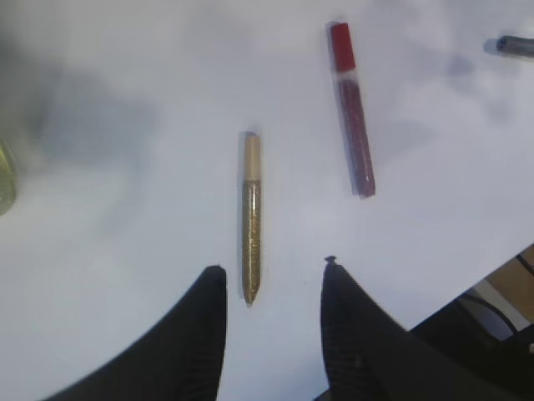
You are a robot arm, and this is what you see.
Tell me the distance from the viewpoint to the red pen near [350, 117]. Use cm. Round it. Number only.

30

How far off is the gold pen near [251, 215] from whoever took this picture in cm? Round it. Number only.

30

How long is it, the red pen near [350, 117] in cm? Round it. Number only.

13

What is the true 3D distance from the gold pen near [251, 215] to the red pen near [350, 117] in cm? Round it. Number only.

10

